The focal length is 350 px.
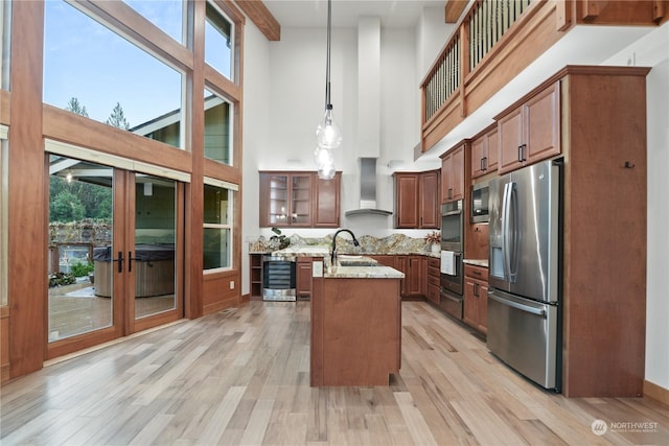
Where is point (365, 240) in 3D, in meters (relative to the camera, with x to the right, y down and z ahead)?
(0.64, 0.37, 7.28)

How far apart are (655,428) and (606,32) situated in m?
2.61

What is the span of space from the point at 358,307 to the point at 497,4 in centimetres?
322

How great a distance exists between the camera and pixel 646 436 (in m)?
2.15

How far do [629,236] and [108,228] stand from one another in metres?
5.04

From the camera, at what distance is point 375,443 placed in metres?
2.04

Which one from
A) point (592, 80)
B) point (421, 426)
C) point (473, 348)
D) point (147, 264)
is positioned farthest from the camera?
point (147, 264)

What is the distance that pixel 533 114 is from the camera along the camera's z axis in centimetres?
308

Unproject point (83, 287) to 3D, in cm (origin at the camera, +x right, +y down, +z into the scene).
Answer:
(-269, 69, 376)

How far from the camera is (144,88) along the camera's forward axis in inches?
177

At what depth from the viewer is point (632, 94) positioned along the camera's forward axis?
272 cm

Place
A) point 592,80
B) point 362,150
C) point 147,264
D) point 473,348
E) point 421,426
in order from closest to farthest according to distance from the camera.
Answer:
1. point 421,426
2. point 592,80
3. point 473,348
4. point 147,264
5. point 362,150

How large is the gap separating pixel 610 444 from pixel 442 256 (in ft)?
11.5

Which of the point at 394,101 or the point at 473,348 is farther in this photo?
the point at 394,101

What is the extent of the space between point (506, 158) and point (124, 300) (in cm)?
453

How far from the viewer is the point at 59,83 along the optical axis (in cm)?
344

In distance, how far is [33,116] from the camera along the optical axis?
3.08 meters

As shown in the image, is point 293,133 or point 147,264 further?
point 293,133

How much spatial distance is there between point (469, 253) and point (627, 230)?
7.41ft

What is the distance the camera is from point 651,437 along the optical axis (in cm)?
213

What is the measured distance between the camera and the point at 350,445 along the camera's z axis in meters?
2.01

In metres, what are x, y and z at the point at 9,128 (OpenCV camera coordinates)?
(-2.69, -0.78, 2.91)

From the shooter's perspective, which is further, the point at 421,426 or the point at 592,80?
the point at 592,80
